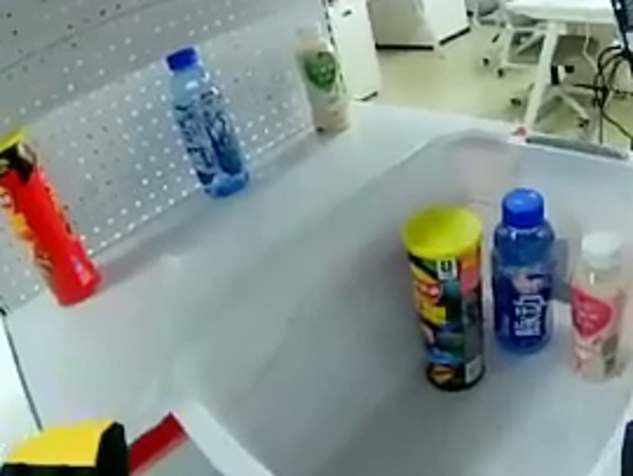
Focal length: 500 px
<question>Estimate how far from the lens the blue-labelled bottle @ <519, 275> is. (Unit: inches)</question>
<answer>Its depth is about 18.1 inches.</answer>
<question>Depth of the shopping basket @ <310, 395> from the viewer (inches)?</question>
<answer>Maybe 17.2 inches.</answer>
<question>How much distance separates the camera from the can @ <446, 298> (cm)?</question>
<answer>43.5 centimeters from the camera.</answer>
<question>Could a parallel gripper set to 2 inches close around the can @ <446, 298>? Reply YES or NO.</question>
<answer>NO</answer>
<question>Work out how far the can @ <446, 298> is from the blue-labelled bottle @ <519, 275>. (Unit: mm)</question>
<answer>82 millimeters</answer>
